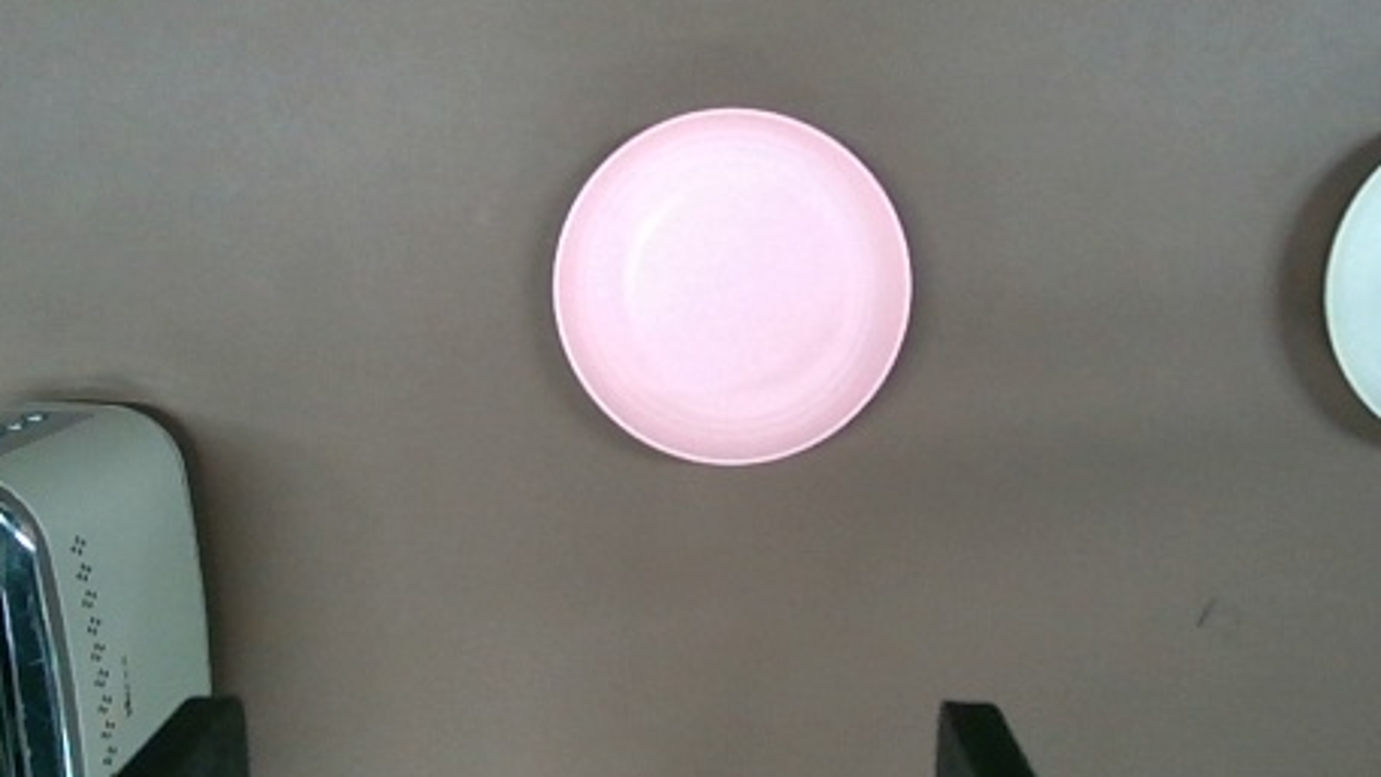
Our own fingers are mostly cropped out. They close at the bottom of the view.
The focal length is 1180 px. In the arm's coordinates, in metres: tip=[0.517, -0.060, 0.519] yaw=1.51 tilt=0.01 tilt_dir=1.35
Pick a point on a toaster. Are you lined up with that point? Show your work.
Toaster: at (28, 527)
Where the gripper would land: (640, 359)
Gap right in the image ≈ -0.270 m
Gap up in the image ≈ -0.051 m
Image right, in the arm's axes = (cos(yaw), sin(yaw)) = (cos(1.51), sin(1.51)) = (0.061, 0.998)
Image up, in the arm's axes = (-sin(yaw), cos(yaw)) = (-0.998, 0.061)
Move = gap right × image right + gap up × image up = -0.270 × (0.061, 0.998) + (-0.051) × (-0.998, 0.061) = (0.034, -0.273) m
Target = tip + move = (0.517, -0.060) + (0.034, -0.273) = (0.551, -0.333) m
Distance to move = √(0.034² + (-0.273)²) = 0.275 m
Lined up (within 0.02 m)? 0.275 ≥ 0.02, so no
